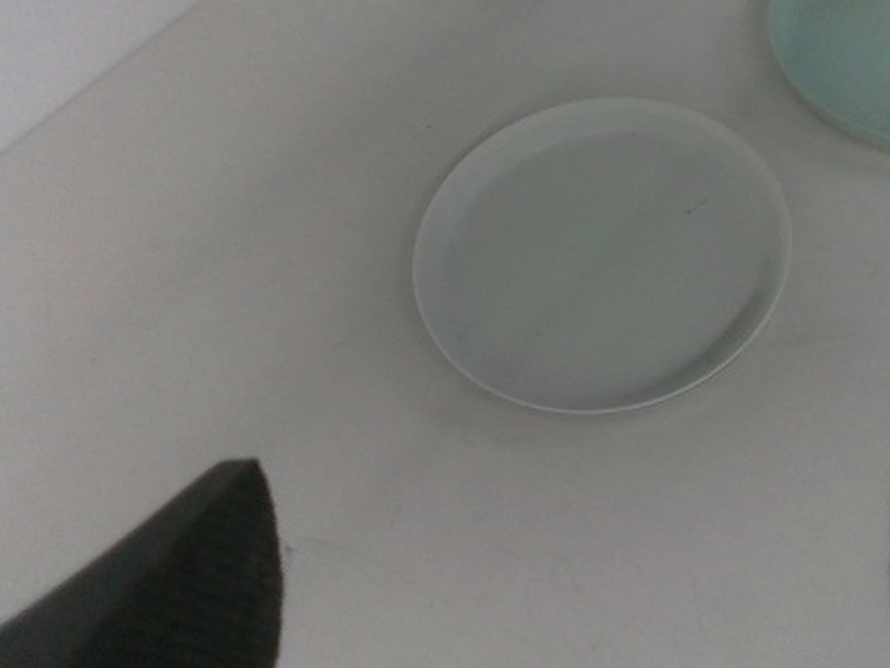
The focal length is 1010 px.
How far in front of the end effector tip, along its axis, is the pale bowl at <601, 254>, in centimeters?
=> 39.3 centimeters
